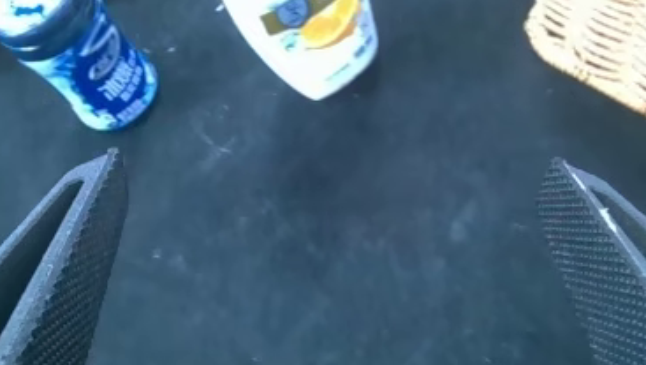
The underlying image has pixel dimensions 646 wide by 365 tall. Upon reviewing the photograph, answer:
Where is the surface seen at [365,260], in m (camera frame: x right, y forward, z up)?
(0.017, 0.239, -0.032)

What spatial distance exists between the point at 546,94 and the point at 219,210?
0.506 feet

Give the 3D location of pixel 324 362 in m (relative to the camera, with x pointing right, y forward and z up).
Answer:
(0.000, 0.225, -0.071)

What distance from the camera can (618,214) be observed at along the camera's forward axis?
4.23 inches

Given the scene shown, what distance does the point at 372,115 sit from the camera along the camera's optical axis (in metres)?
0.270

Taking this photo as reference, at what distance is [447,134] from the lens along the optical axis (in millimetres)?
256

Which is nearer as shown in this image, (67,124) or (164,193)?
(164,193)

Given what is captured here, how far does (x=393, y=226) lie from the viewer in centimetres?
24.3

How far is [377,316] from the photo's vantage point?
0.228 metres

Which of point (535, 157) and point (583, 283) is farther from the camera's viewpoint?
point (535, 157)

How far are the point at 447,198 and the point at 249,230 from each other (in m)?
0.088

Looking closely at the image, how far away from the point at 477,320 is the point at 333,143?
10.1 cm

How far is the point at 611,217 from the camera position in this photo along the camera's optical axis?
0.354 ft

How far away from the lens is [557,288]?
0.712ft

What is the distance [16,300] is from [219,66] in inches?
9.17

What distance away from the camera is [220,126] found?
0.288m

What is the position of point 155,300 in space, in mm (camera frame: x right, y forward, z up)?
(-75, 252, -53)

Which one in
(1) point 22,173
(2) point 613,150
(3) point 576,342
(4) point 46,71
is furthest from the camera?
(1) point 22,173

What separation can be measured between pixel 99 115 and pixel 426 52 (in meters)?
0.169

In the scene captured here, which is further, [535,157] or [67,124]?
[67,124]

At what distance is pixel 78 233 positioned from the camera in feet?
0.330

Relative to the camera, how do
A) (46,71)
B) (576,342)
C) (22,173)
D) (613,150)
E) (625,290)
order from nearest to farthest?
(625,290) < (576,342) < (613,150) < (46,71) < (22,173)

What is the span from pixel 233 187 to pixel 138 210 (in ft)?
0.165
